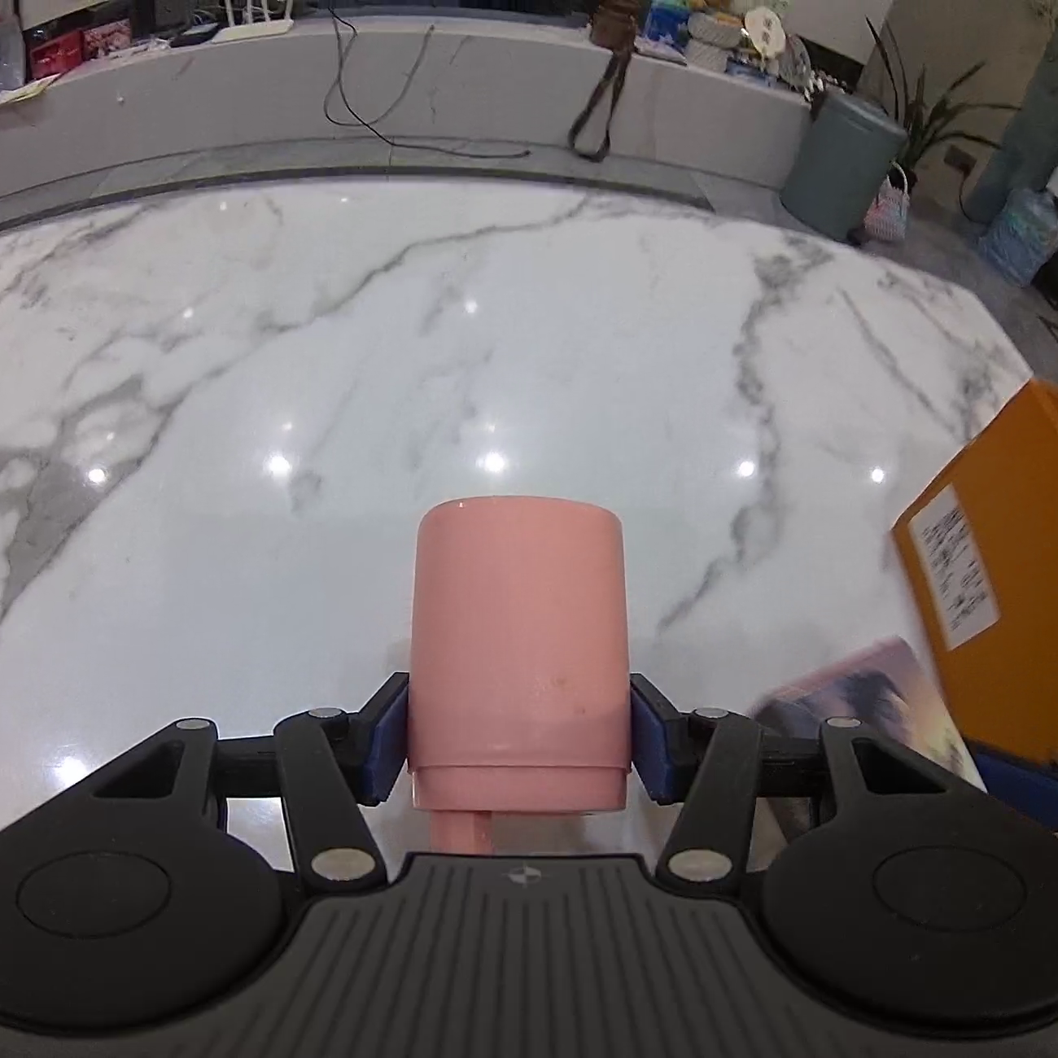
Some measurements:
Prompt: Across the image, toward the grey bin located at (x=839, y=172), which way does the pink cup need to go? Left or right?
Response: right

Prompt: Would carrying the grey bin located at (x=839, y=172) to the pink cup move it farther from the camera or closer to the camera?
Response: closer

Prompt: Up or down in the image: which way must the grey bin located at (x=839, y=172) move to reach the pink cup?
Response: down

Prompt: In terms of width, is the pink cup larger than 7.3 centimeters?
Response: no

